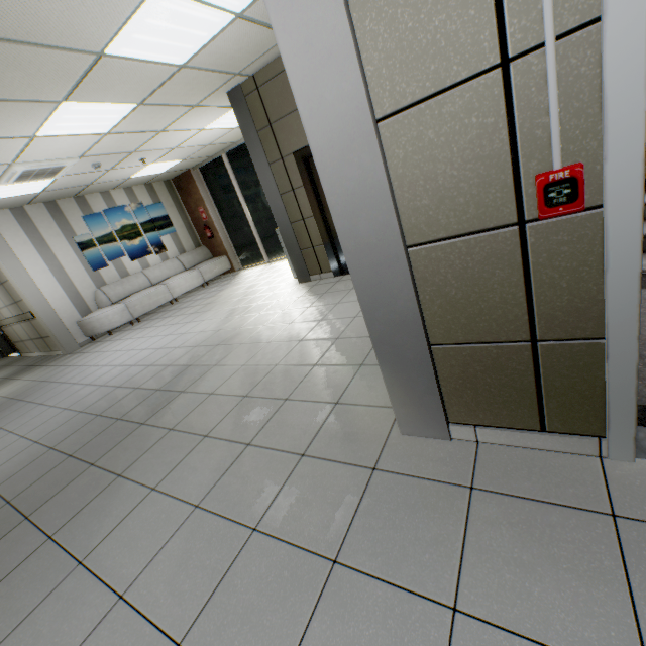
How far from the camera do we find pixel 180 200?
1041cm

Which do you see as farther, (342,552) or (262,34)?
(262,34)

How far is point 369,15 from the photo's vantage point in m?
1.09

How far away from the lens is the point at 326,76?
121cm

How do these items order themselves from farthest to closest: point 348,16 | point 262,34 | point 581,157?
point 262,34, point 348,16, point 581,157

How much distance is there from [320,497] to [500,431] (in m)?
1.00

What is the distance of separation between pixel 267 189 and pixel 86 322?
18.5ft

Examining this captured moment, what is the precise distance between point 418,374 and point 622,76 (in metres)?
1.28

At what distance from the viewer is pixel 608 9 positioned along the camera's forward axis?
839 mm

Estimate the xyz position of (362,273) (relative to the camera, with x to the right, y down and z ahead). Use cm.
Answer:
(19, -24, 154)

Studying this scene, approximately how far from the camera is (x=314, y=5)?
1125 millimetres

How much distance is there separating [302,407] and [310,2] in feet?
7.50

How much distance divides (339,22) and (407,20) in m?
0.23

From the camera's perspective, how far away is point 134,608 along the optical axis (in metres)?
1.53

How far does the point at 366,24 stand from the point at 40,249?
9.14m

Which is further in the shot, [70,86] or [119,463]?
[70,86]

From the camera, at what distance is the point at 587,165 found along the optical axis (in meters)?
1.02

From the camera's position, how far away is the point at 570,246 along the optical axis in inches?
44.9

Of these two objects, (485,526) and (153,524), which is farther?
(153,524)

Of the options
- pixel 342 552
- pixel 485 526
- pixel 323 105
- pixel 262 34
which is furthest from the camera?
pixel 262 34

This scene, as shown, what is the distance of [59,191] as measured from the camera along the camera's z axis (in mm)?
7059

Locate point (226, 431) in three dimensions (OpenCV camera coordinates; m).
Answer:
(-0.78, 0.87, 2.60)

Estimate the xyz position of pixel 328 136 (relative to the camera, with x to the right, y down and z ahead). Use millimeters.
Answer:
(23, -758, 1315)
